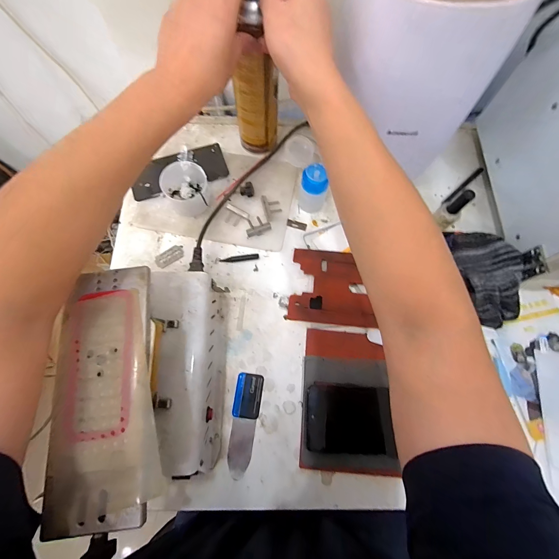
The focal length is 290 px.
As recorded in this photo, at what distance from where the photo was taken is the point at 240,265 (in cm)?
43.8

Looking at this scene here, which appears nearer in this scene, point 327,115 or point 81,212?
point 81,212

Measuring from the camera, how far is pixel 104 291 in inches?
10.37

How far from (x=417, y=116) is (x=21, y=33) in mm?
765

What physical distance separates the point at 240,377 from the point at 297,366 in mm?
79

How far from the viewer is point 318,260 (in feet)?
1.42

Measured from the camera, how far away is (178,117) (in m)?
0.27

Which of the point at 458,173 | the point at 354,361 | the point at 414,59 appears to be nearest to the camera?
the point at 414,59

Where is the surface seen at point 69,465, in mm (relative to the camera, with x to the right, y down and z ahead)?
(-161, 144, 221)

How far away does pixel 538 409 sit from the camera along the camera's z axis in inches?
14.78

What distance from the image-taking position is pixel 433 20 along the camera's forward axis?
25.4 centimetres

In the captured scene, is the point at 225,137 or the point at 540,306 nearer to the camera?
the point at 540,306

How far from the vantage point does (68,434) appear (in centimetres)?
22.7

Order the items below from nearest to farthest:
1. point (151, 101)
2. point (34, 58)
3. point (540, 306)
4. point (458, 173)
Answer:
point (151, 101), point (540, 306), point (458, 173), point (34, 58)

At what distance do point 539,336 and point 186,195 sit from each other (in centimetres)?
54.1

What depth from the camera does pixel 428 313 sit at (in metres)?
0.21

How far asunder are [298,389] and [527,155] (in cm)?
44.6

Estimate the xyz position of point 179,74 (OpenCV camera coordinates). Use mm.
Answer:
(-88, -179, 251)

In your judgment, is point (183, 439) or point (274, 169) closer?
point (183, 439)

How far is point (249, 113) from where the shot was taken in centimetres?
42.8

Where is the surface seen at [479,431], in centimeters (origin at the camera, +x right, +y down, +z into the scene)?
(12.5, 9.5, 18.0)

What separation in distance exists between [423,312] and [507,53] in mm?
297

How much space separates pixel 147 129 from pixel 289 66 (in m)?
0.14
